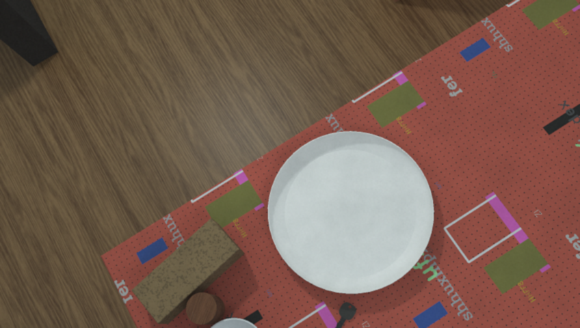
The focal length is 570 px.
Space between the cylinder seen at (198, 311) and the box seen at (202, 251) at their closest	5mm
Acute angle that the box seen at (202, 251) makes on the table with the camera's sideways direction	42°
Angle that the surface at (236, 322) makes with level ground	53°
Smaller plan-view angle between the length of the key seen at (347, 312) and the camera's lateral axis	57°
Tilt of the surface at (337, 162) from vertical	90°
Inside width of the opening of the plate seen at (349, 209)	231mm
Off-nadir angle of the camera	17°
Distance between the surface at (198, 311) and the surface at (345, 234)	229mm
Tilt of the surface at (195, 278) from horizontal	0°
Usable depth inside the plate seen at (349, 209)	20mm
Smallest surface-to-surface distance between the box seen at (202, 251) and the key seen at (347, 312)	156mm
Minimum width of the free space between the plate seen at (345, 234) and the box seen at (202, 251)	47mm
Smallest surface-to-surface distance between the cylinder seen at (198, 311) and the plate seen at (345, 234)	105mm
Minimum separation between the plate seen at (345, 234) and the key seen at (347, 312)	19mm
